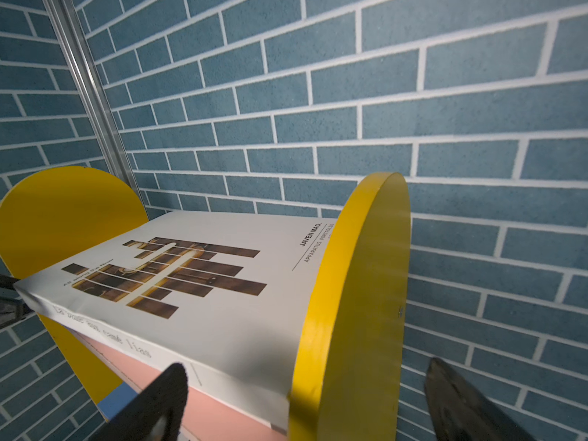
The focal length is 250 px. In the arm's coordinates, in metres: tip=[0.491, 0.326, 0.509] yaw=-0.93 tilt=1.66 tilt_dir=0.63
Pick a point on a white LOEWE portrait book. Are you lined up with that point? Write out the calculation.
White LOEWE portrait book: at (191, 291)
Going straight down, the gripper lands at: (299, 373)
Gap right in the image ≈ -0.079 m
Gap up in the image ≈ 0.081 m
Image right, in the arm's axes = (cos(yaw), sin(yaw)) = (cos(-0.93), sin(-0.93)) = (0.598, -0.802)
Image up, in the arm's axes = (-sin(yaw), cos(yaw)) = (0.802, 0.598)
Move = gap right * image right + gap up * image up = -0.079 * (0.598, -0.802) + 0.081 * (0.802, 0.598) = (0.018, 0.112) m
Target = tip + move = (0.491, 0.326) + (0.018, 0.112) = (0.509, 0.438) m
Distance to move = sqrt(0.018^2 + 0.112^2) = 0.113 m
Lined up (within 0.02 m)? 0.113 >= 0.02, so no
